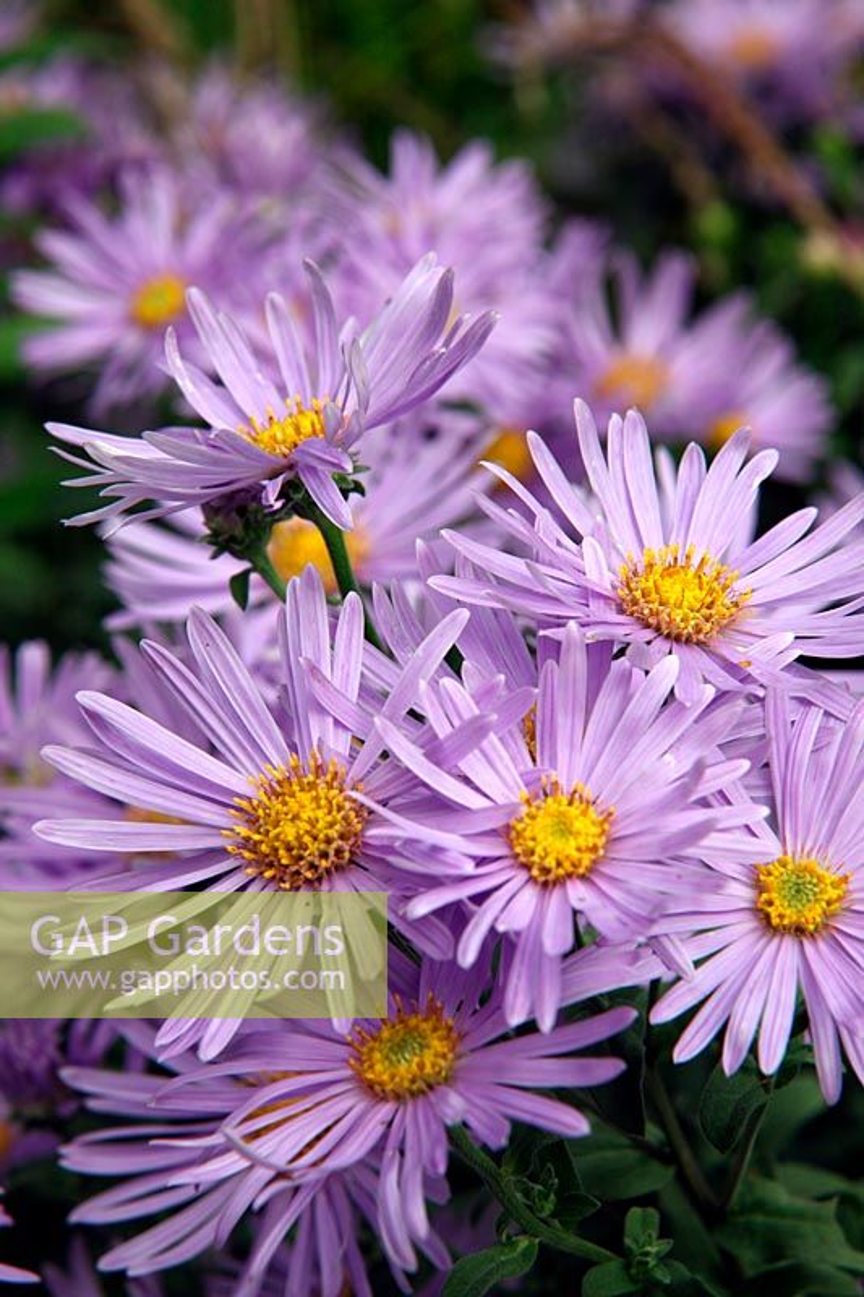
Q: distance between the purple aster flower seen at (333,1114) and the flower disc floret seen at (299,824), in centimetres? About 3.0 centimeters.
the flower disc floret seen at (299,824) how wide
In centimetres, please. About 1.4 centimeters.
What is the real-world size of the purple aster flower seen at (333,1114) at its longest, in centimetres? About 6.0 centimeters.
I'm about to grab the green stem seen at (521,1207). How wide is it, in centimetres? About 0.2 centimeters.
